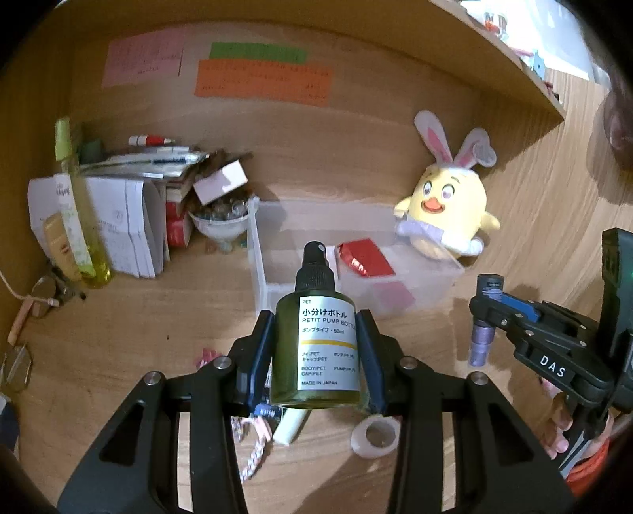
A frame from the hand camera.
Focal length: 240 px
For the spot at <210, 244> and the spot at <454, 150>, which is farther from the camera?
(A) the spot at <454, 150> (B) the spot at <210, 244>
A
Straight-line distance, the spot at <501, 117> to the spot at <183, 235>?
(A) 121 cm (B) 248 cm (C) 59 cm (D) 509 cm
C
In this image, which is closer: the spot at <329, 256> or the spot at <183, 235>?
(A) the spot at <329, 256> (B) the spot at <183, 235>
B
Is the spot at <447, 106> less than 67 cm away from where the picture was taken?
(A) No (B) Yes
B
Determine the distance from the spot at <329, 256> to the spot at <210, 244>.
(A) 18 cm (B) 8 cm
A
